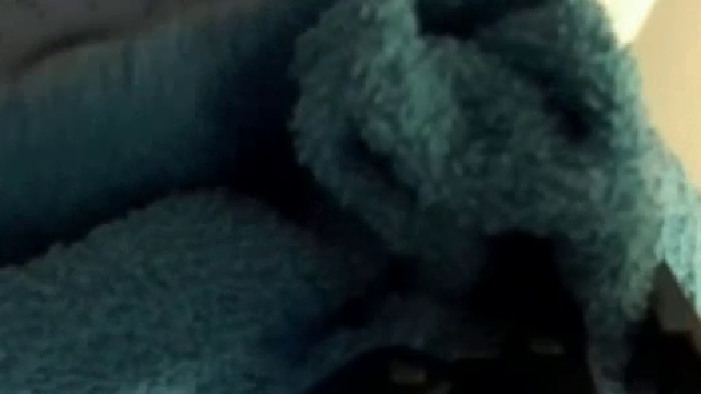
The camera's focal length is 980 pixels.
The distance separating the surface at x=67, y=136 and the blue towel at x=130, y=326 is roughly 3 cm.
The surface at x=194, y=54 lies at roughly 15 cm from the camera.
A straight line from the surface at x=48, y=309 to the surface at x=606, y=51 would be 9 cm long.
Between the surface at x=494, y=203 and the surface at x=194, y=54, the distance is 5 cm.
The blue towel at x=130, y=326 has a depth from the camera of 14 cm.
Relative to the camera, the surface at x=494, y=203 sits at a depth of 13 cm.
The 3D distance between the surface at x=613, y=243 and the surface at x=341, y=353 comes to 4 cm.
